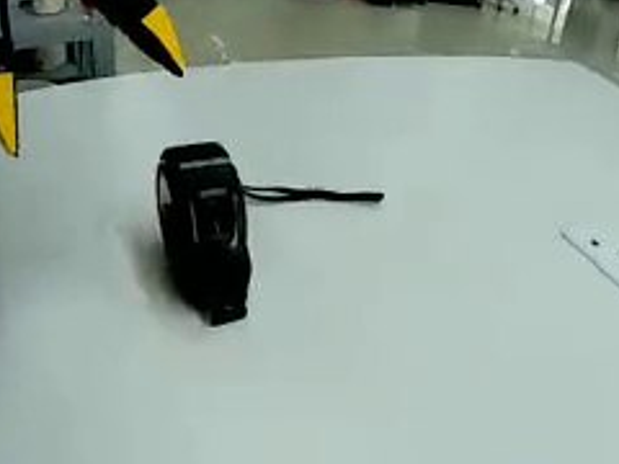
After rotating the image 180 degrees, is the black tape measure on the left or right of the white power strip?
right
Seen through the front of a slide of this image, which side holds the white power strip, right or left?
right
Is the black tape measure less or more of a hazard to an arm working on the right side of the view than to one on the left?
less
